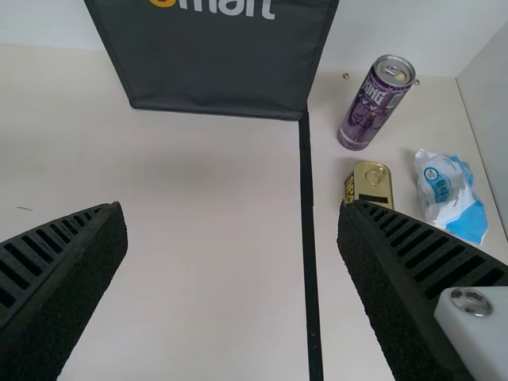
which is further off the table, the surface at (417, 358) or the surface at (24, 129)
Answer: surface at (417, 358)
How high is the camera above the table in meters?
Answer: 0.432
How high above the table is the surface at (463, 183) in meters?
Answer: 0.075
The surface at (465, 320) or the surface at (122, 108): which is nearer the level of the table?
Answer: surface at (122, 108)
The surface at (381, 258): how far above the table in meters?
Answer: 0.354
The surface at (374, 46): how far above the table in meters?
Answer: 0.049
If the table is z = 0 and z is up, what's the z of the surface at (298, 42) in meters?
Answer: 0.152
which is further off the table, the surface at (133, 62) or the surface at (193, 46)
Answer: surface at (193, 46)
